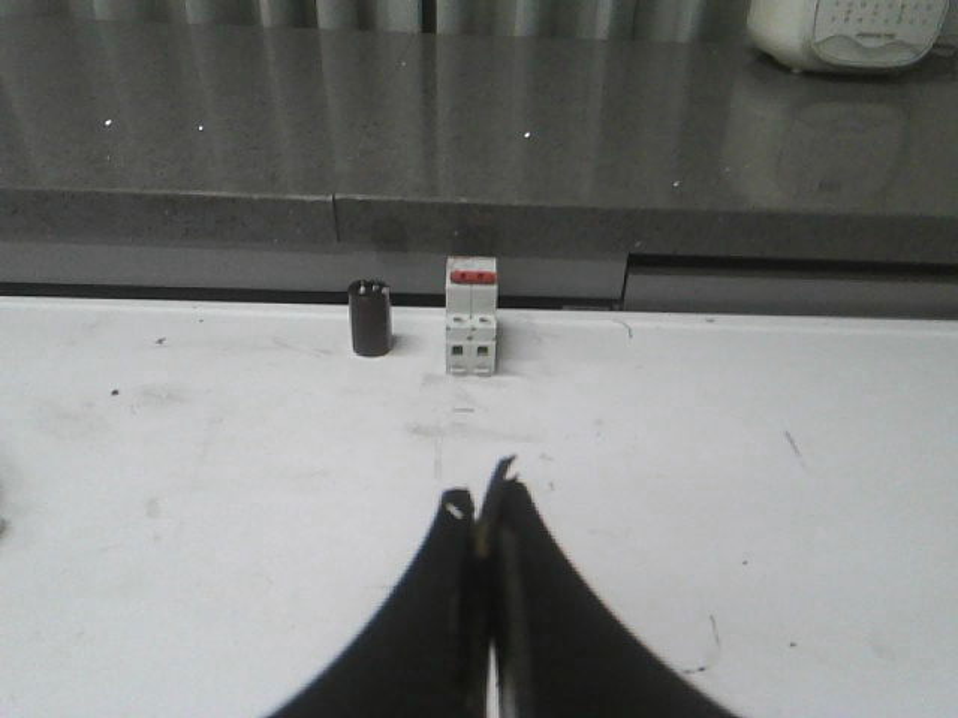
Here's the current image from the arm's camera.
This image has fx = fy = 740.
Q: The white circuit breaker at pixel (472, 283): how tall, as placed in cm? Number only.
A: 7
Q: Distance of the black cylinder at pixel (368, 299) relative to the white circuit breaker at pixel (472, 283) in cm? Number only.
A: 7
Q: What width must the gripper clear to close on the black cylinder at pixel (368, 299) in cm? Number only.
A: 3
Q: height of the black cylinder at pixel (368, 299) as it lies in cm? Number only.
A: 5
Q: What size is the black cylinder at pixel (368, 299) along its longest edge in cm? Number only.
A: 6
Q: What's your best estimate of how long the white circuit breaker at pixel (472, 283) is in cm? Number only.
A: 8
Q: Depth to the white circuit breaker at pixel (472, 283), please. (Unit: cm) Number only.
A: 49
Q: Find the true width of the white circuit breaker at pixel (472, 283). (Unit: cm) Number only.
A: 3
